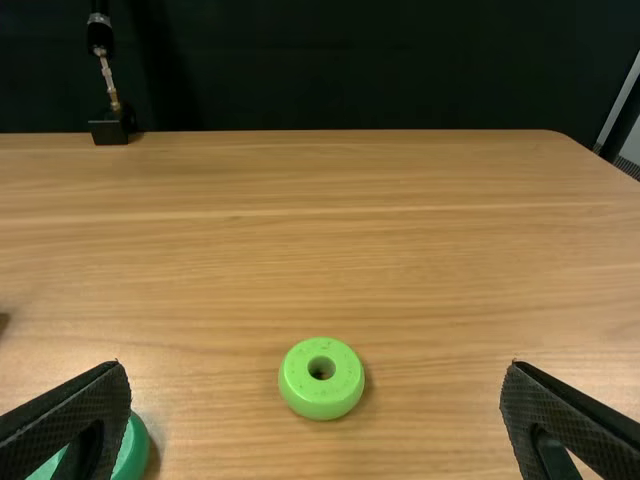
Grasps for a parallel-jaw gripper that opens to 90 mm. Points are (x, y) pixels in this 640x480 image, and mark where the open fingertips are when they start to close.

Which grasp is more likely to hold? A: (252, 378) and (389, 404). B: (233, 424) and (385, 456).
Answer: A

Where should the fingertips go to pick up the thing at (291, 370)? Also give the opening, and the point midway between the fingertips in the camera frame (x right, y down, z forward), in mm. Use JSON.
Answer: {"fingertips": [[262, 380], [377, 388]], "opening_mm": 74, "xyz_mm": [4, 91, 248]}

